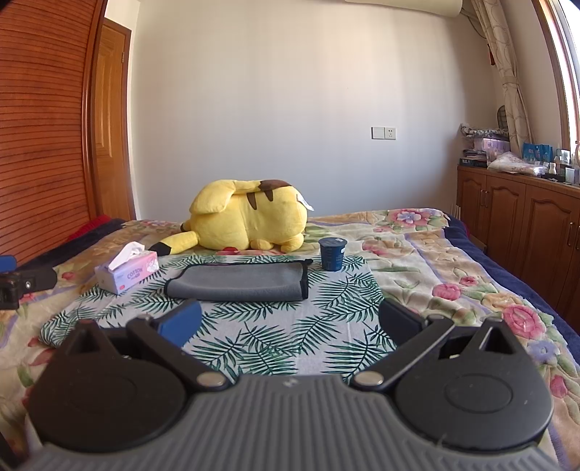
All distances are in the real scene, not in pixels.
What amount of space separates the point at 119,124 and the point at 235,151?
0.979 meters

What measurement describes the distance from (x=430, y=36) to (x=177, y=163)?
2.128 metres

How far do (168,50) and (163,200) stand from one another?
47.74 inches

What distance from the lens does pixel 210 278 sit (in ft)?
1.890

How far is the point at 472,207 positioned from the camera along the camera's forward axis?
4.836 ft

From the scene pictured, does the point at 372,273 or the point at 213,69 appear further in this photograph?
the point at 213,69

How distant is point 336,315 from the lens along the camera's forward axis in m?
0.445

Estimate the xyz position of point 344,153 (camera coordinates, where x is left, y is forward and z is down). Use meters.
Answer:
(-0.354, 1.705, -0.557)

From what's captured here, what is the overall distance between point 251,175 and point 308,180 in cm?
39.7

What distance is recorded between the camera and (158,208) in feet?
6.358

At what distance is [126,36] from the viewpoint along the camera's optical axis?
141.5cm

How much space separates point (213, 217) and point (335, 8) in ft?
5.741

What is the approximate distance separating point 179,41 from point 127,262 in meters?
1.887

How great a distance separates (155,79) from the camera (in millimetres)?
1617

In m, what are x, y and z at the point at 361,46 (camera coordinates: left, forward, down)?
(-0.482, 1.454, -1.309)

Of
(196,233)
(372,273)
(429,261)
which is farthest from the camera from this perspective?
(196,233)

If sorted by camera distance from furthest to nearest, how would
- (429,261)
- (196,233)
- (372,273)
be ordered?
1. (196,233)
2. (429,261)
3. (372,273)

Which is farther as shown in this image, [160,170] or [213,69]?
[160,170]

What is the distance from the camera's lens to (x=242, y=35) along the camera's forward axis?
148.8 centimetres

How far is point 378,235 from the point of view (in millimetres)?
901

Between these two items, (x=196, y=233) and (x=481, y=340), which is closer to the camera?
(x=481, y=340)

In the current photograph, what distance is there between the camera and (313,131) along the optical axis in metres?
1.678

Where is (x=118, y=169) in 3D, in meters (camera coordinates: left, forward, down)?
(1.302, 1.674, -0.510)
